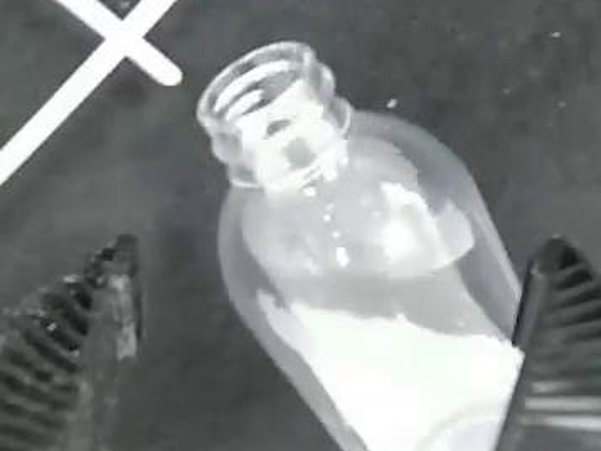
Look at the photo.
Which is more close to camera, point (515,440) or point (196,142)?
a) point (515,440) b) point (196,142)
a
quick q: point (192,174) farther from cam than point (579,243)?
a) Yes b) No
b
Distance to point (574,201) exceeds distance to point (563,275) by how much?
a) 52 millimeters b) 95 millimeters
a
